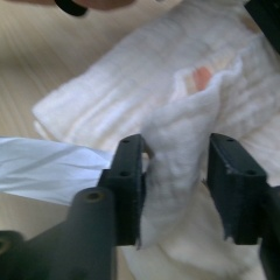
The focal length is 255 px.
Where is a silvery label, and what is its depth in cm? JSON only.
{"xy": [23, 167], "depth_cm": 14.0}
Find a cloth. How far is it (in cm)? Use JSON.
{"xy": [181, 145], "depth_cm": 9.5}
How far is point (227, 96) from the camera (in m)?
0.11
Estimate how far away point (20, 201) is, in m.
0.14
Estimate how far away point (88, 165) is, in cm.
12.9
